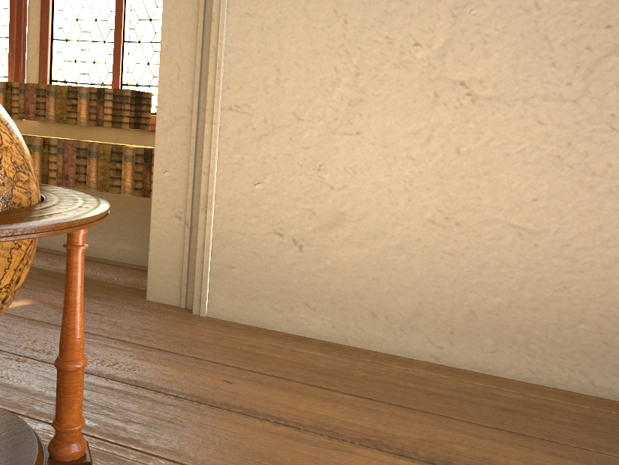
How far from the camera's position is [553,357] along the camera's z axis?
3589mm

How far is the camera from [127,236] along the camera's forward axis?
566 cm

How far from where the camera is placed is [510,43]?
350 cm

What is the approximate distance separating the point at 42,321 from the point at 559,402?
2891 millimetres

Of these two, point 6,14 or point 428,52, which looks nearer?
point 428,52

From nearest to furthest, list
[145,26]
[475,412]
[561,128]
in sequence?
[475,412] < [561,128] < [145,26]

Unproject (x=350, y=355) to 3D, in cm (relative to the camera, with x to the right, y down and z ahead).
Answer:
(23, 70, 380)

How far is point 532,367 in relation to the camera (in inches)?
143

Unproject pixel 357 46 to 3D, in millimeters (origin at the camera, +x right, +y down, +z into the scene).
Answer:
(272, -1055, 3776)

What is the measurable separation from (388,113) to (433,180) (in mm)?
457

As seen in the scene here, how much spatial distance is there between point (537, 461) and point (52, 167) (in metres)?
3.98

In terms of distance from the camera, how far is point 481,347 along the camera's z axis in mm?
3715

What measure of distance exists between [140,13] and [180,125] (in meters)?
1.59

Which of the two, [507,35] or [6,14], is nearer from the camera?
[507,35]

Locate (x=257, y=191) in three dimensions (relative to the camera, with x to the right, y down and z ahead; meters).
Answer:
(-0.32, -0.25, 4.09)

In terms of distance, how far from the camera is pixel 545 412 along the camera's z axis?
3244mm

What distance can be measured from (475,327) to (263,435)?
4.99 feet

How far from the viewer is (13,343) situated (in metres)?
3.47

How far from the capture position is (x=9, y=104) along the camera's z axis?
5.15 m

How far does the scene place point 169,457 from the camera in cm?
245

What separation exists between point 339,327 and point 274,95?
1.44m

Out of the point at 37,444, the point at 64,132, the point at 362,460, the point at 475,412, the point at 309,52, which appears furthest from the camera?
the point at 64,132
